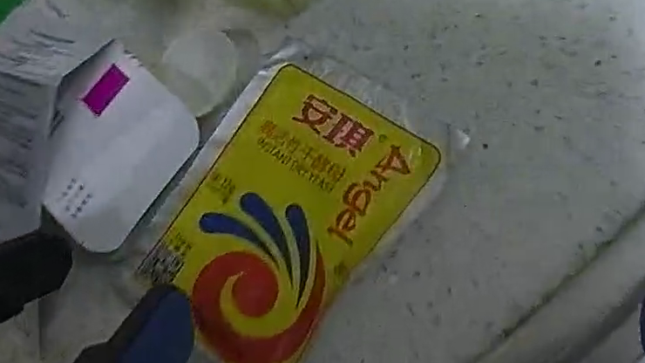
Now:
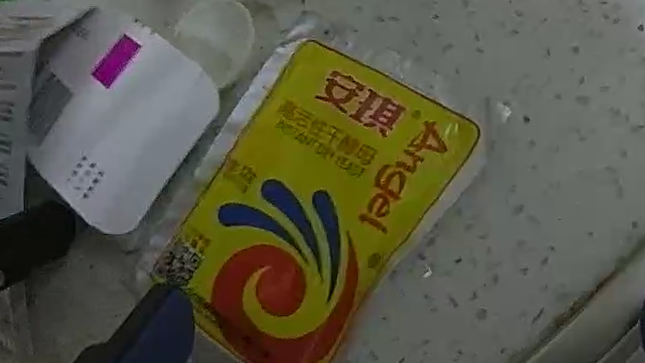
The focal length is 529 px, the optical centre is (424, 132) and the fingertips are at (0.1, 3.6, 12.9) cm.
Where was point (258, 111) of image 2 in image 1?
[241, 128]
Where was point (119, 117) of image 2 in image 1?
[107, 143]
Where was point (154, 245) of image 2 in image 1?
[140, 249]
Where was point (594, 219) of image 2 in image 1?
[543, 239]
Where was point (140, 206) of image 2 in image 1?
[129, 225]
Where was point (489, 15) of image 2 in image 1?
[455, 47]
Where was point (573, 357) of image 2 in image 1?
out of view
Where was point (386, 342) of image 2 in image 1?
[349, 344]
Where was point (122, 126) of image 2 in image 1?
[109, 152]
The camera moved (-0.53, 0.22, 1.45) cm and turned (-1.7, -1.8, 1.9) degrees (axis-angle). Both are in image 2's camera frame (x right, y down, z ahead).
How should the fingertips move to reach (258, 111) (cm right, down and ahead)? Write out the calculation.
In image 1: (241, 128)
Lens distortion: small
Corrected for the turn = (241, 128) rotated by (1.7, 1.8, -1.9) degrees = (259, 118)
Disparity in y = 118 - 111 = 7 px, too small to triangulate
Estimated depth ≈ 16.4 cm
Right of the camera ≈ -5.3 cm
Down from the camera ≈ -0.7 cm
Offset = (right, down, depth) - fingertips = (-5.3, -0.7, 16.4) - (0.1, 3.6, 12.9) = (-5.4, -4.3, 3.5) cm
If I closed now, would that point be between the fingertips? no
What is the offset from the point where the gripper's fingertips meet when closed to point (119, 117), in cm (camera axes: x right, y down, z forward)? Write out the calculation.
In image 1: (107, 143)
Lens distortion: too large to triangulate
Estimated depth ≈ 15.9 cm
Right of the camera ≈ -10.4 cm
Down from the camera ≈ -0.5 cm
Offset = (right, down, depth) - fingertips = (-10.4, -0.5, 15.9) - (0.1, 3.6, 12.9) = (-10.5, -4.1, 3.0) cm
If I closed now, would that point be between the fingertips? no
